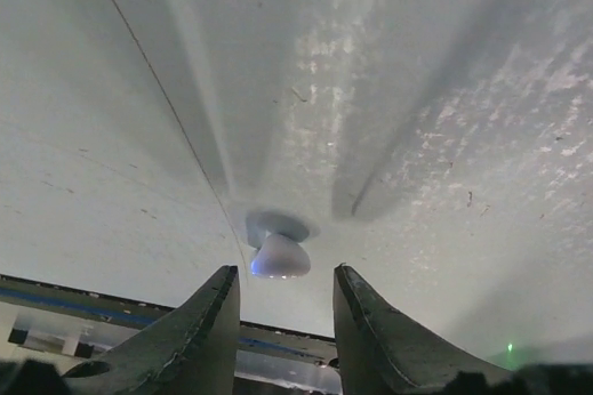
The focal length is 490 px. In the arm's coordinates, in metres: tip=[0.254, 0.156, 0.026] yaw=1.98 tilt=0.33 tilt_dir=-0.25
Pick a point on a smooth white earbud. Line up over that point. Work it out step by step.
Smooth white earbud: at (279, 255)
Spot straight below the gripper: (290, 255)
Gap right in the image ≈ -0.003 m
Gap up in the image ≈ -0.003 m
Image right, in the arm's axes = (cos(yaw), sin(yaw)) = (cos(1.98), sin(1.98)) = (-0.398, 0.917)
Image up, in the arm's axes = (-sin(yaw), cos(yaw)) = (-0.917, -0.398)
Move = gap right · image right + gap up · image up = -0.003 · (-0.398, 0.917) + (-0.003) · (-0.917, -0.398) = (0.004, -0.002) m
New position = tip + move = (0.254, 0.156) + (0.004, -0.002) = (0.258, 0.154) m
Distance to move = √(0.004² + (-0.002)²) = 0.004 m
Lined up to begin with (within 0.02 m)? 0.004 < 0.02, so yes
